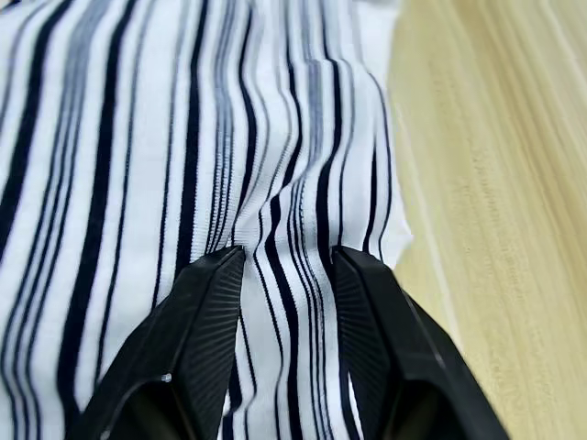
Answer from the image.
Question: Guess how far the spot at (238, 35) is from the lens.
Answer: 11.4 cm

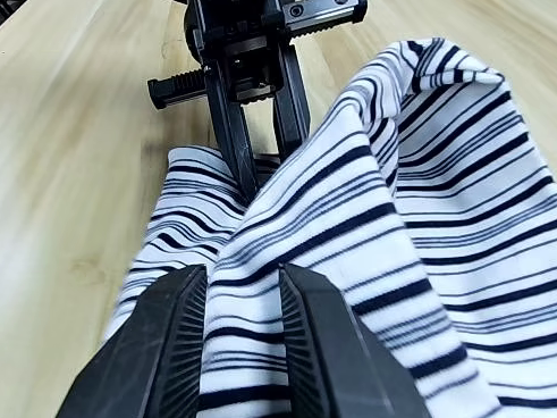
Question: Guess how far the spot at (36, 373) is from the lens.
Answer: 11.1 cm

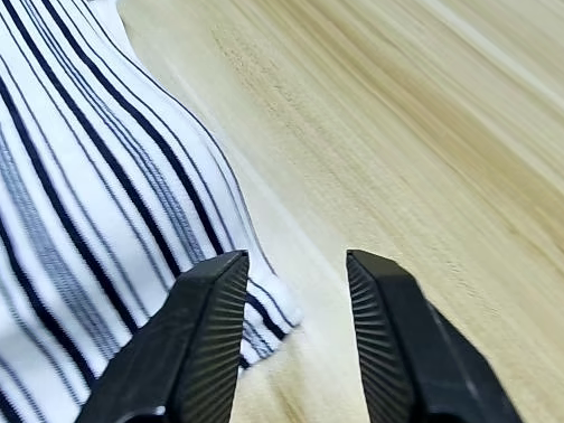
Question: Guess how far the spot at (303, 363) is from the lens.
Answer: 11.9 cm

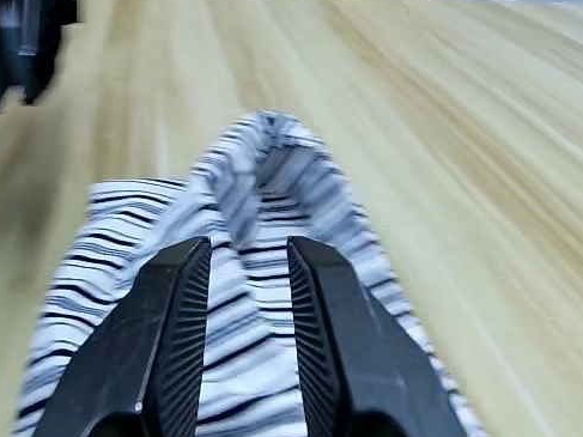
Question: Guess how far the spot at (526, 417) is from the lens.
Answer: 16.9 cm

